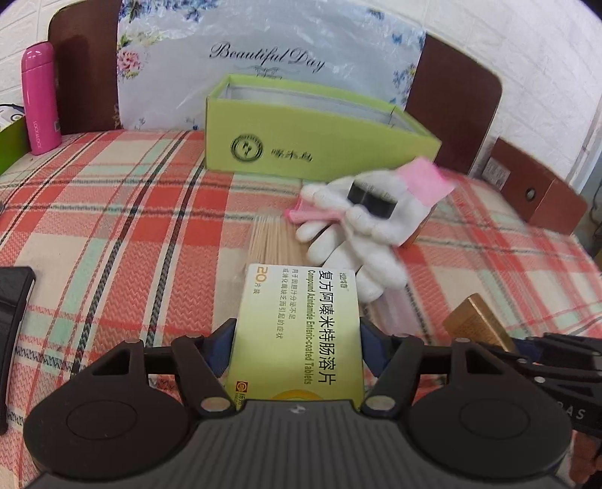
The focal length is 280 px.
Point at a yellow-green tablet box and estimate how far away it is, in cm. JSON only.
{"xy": [301, 301], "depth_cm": 14.8}
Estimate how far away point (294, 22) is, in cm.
29.8
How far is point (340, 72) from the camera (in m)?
0.360
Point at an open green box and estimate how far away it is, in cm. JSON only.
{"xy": [309, 132], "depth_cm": 27.7}
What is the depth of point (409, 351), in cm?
8.7
